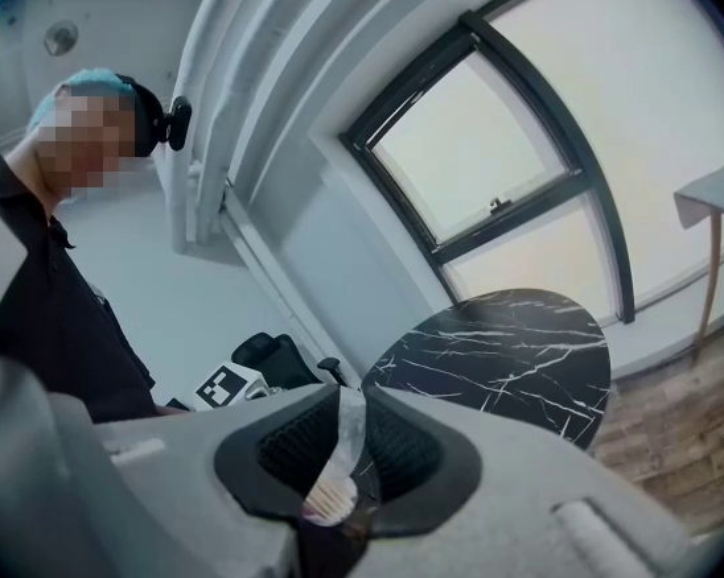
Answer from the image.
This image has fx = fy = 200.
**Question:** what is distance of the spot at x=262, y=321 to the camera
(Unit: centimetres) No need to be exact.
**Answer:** Approximately 144 centimetres

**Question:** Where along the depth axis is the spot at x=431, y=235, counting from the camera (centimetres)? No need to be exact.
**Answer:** Approximately 107 centimetres

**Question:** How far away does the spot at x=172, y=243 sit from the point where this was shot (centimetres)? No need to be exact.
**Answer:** Approximately 106 centimetres

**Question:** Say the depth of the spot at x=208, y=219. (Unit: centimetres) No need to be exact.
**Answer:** Approximately 111 centimetres

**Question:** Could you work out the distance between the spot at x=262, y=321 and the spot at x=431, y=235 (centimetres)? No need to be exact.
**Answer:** Approximately 134 centimetres

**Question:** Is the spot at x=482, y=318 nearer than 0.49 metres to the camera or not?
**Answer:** No

